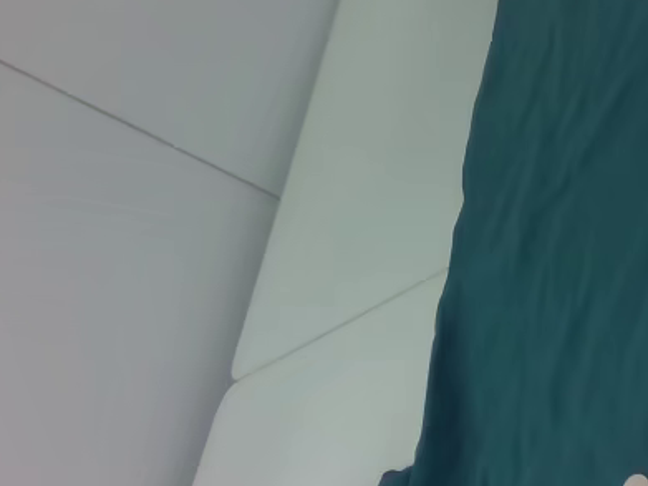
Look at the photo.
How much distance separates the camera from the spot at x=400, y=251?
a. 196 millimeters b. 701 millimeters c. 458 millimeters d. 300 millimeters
b.
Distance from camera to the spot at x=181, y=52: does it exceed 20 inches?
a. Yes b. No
a.
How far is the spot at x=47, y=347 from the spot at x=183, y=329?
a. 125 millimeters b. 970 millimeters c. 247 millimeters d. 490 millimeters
a.
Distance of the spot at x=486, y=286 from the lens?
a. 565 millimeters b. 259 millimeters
a.
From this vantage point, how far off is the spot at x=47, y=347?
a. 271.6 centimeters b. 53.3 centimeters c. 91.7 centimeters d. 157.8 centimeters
c.
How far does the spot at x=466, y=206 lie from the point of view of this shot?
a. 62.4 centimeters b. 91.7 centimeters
a.
